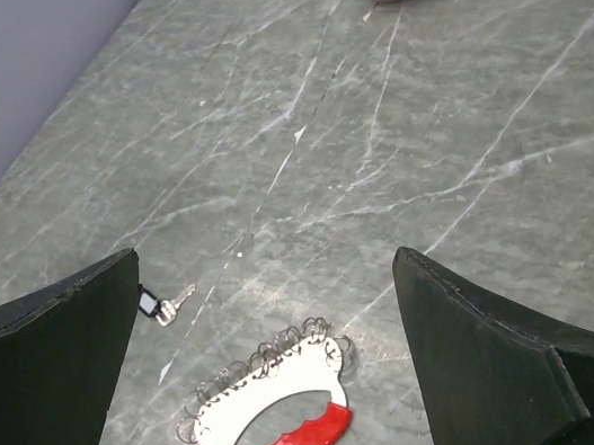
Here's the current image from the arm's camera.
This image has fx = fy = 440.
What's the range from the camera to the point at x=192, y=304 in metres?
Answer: ~0.474 m.
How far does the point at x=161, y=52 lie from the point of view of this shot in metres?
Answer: ~0.721 m.
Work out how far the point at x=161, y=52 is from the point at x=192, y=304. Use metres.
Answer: ~0.462 m.
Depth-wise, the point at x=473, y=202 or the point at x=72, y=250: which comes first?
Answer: The point at x=473, y=202.
